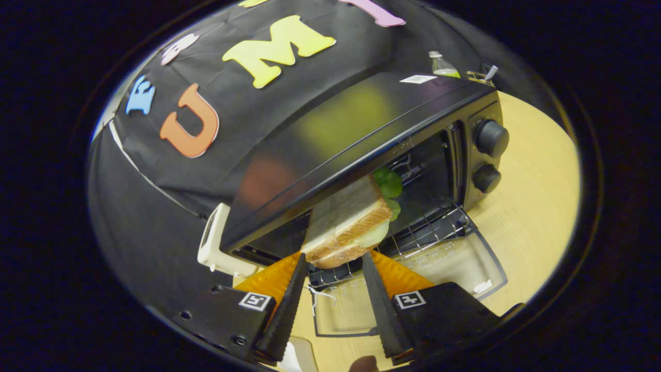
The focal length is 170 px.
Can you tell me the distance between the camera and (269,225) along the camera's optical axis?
0.364ft

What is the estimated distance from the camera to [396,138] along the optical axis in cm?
8.5

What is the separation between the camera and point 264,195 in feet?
0.455

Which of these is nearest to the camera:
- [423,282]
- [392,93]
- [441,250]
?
[423,282]

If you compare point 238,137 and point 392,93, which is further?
point 238,137

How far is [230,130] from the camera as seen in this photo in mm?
490

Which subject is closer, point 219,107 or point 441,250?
point 441,250

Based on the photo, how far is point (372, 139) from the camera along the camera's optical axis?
0.097 meters

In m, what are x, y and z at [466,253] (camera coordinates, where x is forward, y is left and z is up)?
(0.149, -0.172, -0.098)

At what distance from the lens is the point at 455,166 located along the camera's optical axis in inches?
4.75

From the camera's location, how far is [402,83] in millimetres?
131

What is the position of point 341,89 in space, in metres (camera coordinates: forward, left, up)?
(0.474, -0.020, 0.393)

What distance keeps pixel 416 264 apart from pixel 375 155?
190 mm

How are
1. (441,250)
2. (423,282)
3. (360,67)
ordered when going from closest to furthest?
(423,282) < (441,250) < (360,67)

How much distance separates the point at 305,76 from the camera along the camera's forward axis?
43.1 centimetres

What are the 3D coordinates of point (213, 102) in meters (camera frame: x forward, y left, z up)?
(0.403, 0.459, 0.373)

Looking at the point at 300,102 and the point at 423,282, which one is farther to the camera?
the point at 300,102

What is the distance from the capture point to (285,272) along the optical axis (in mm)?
103

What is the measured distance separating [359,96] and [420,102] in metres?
0.101

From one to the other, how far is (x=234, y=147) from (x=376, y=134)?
0.612 metres

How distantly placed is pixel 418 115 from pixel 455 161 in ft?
0.219

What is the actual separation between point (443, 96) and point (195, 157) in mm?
799

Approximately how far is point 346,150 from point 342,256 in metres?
0.099
